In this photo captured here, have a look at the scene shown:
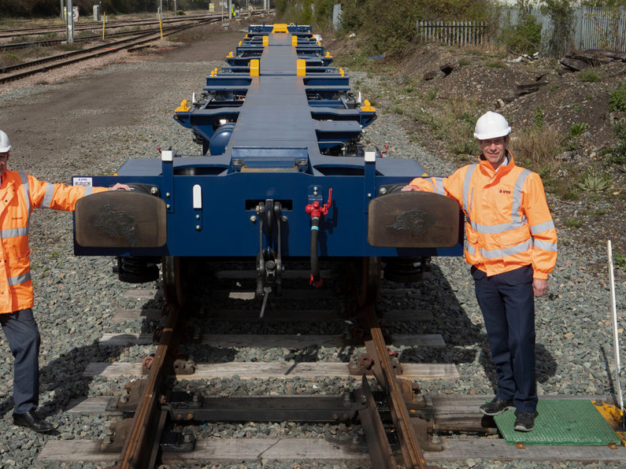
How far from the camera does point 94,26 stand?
5793cm

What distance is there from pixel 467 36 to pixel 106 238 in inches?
913

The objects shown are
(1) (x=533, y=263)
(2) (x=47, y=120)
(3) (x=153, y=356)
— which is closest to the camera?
(1) (x=533, y=263)

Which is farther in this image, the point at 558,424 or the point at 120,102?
the point at 120,102

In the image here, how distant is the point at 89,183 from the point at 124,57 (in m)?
30.8

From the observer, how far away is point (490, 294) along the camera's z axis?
4.59 metres

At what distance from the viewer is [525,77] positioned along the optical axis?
17852mm

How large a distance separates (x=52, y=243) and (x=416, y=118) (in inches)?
386

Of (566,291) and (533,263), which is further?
(566,291)

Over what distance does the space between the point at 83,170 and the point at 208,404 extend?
793 cm

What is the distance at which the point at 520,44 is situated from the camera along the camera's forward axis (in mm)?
23293

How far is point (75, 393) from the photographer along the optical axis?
4.91 meters

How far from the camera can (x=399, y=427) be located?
13.9ft

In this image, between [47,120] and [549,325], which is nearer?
[549,325]

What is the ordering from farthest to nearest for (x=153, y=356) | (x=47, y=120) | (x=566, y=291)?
(x=47, y=120)
(x=566, y=291)
(x=153, y=356)

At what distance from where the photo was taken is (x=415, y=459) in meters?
3.91

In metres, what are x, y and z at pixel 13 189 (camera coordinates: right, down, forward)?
(-1.74, -0.26, 4.48)

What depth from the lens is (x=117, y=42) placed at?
1614 inches

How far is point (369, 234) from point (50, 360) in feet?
8.02

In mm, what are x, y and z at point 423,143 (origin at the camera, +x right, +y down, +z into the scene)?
(1920, -1587, 13675)

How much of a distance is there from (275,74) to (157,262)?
5608 mm

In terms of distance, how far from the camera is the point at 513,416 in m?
4.66

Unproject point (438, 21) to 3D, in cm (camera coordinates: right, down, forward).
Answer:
(427, -723, 2655)
